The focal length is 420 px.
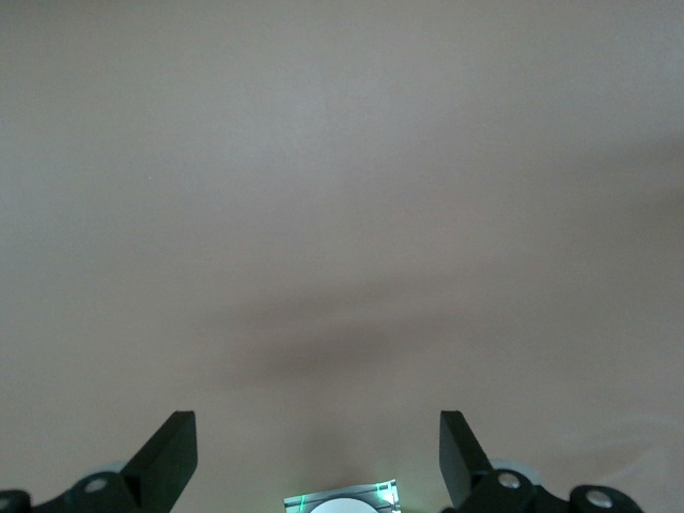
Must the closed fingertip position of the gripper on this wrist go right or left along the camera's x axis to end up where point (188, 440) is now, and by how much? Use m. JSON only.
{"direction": "left", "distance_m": 0.044}

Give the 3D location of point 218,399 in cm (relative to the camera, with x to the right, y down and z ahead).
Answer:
(-20.3, 22.1, 66.1)

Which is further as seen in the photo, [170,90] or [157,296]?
[157,296]

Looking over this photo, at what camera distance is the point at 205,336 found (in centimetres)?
64.2

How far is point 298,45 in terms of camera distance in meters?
0.572

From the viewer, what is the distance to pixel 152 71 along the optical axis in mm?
571

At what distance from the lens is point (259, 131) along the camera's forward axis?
0.591 m

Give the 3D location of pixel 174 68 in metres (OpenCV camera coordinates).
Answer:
(-0.238, -0.268, 0.572)

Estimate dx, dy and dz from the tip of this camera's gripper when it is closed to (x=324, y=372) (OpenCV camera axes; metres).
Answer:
(-0.023, 0.115, 0.495)

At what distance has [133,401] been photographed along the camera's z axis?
65.7 centimetres

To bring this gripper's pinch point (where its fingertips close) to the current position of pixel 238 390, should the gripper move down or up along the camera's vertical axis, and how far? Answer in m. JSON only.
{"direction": "down", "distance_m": 0.145}

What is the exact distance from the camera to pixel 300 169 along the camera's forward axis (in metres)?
0.603

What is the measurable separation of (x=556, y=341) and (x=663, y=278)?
7.65 inches

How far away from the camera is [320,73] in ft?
1.903

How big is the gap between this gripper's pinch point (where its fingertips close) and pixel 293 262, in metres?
0.471

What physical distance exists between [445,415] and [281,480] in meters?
0.641

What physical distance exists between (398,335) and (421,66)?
39.8 cm

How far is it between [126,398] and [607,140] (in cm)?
84.0

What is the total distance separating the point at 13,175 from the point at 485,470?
72.4 centimetres

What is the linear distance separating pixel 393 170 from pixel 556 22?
12.04 inches

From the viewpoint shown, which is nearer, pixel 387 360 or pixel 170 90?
pixel 170 90

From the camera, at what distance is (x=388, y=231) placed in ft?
2.045

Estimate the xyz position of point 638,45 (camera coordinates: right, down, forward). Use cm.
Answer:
(42.0, -30.9, 58.9)

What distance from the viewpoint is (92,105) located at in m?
0.576
